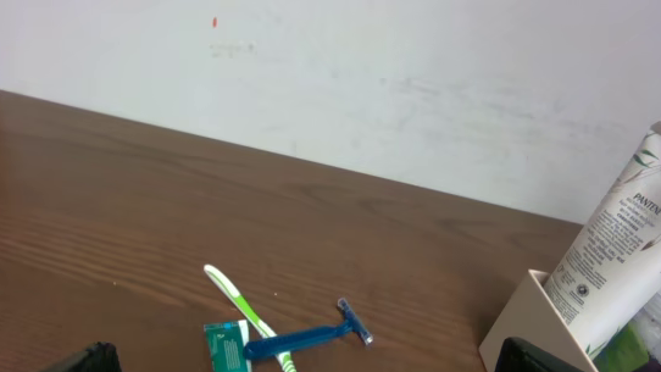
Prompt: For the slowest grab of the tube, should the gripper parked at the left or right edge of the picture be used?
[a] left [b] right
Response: a

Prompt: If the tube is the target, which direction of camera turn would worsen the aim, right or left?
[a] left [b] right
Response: a

